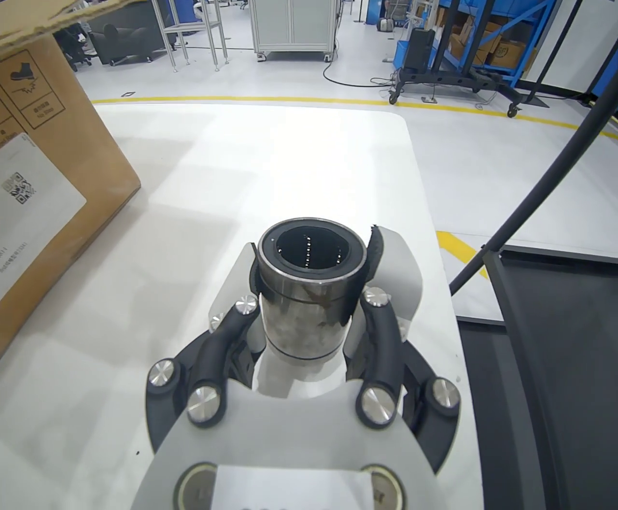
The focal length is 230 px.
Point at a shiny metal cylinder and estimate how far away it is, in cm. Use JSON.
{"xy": [307, 296], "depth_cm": 9.2}
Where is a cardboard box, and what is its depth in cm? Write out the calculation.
Location: (507, 55)
Endpoints: (504, 67), (509, 41)
Span in the image = √((509 − 504)² + (67 − 41)²) = 26 px
Physical span ≈ 22.5 cm
Depth = focal length × physical span ÷ span in the image = 230 × 22.5 ÷ 26 = 199.0 cm
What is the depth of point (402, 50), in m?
2.129
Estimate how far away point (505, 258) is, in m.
0.438
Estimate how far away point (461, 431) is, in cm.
13.0
